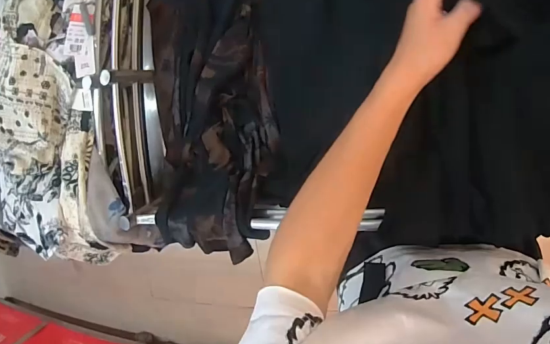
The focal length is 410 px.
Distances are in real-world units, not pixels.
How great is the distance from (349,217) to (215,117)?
1.236 ft

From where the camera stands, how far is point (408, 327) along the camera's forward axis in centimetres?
33.7

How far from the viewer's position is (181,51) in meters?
0.675

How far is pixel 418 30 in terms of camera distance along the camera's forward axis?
0.367 meters

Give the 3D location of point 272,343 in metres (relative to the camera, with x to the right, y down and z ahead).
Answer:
(-0.010, 0.135, 0.303)

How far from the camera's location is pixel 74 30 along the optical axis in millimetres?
629

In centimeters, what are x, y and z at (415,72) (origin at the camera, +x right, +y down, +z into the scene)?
(13.6, -9.9, 37.1)

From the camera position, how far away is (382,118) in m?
0.374

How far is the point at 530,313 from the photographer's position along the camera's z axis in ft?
0.967

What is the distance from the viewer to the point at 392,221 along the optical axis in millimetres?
573

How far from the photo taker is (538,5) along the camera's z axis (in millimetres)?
442

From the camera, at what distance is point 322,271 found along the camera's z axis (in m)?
0.363

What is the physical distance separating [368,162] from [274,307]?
0.530 feet

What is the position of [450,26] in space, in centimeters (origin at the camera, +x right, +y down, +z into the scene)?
(16.7, -14.5, 35.2)

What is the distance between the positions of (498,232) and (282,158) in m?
0.340
